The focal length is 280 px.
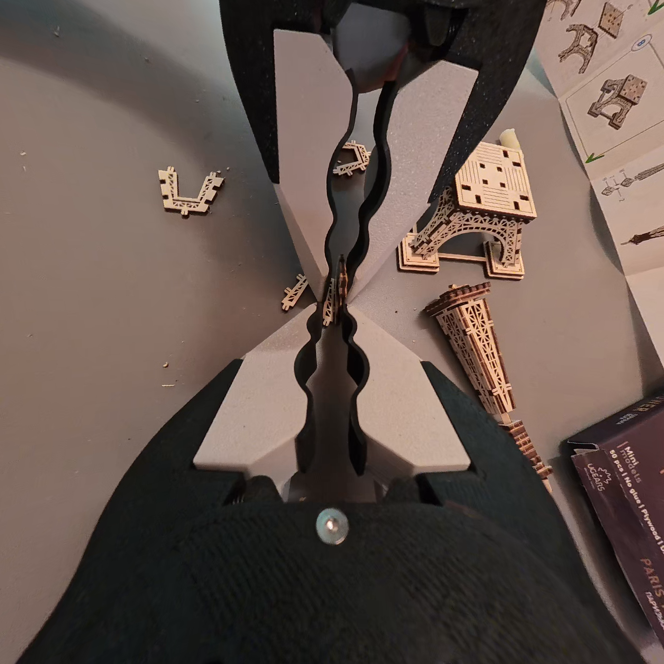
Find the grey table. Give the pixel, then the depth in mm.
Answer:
(108,323), 136 mm

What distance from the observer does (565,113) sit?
23.3cm

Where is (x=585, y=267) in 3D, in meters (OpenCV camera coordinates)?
(0.176, -0.045, 0.194)

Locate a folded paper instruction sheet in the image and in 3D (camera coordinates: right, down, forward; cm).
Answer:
(610, 108), at (20.9, -16.8, 20.9)

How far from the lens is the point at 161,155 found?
0.166m

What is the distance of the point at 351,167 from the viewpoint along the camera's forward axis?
0.596 feet

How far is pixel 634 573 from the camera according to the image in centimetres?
12.8

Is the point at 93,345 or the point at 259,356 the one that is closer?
the point at 259,356

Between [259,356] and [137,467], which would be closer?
[137,467]

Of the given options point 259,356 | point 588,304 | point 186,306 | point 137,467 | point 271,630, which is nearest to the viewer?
point 271,630

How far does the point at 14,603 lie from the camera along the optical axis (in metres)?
0.104

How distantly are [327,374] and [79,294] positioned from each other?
5.08 inches

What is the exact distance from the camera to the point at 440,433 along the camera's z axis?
0.070m

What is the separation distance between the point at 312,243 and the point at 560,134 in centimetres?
25.6

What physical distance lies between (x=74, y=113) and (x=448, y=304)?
0.241 metres

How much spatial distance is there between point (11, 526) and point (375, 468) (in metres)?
0.149

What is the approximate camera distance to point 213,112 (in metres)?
0.181

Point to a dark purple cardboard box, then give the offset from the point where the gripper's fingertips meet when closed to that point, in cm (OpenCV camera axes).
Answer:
(625, 503), offset (14.0, 9.6, -2.0)

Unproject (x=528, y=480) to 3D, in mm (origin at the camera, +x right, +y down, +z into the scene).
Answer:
(43, 32, 61)

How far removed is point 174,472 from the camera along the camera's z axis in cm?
6.2

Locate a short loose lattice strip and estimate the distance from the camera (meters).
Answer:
(295, 293), 0.153 meters
